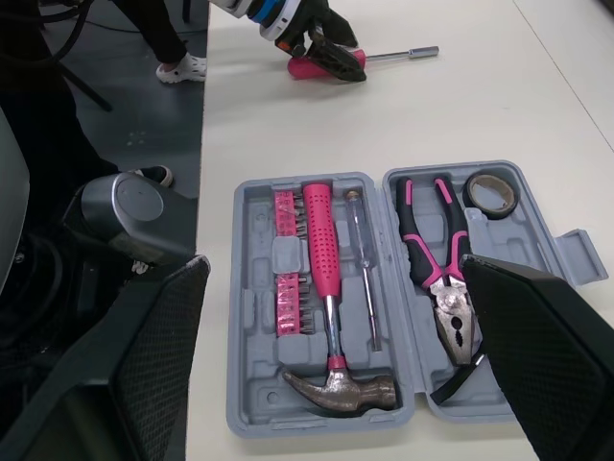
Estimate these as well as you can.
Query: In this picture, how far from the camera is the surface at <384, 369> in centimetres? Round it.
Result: 25
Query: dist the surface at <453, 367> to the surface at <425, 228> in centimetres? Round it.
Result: 11
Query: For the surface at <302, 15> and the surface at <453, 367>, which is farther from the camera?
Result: surface at <302, 15>
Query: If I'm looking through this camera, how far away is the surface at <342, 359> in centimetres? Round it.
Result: 26
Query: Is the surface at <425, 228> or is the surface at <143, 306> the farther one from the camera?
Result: surface at <425, 228>
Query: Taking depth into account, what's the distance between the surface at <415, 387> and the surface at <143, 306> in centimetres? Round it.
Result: 22
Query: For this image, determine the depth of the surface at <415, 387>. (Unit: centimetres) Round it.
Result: 24
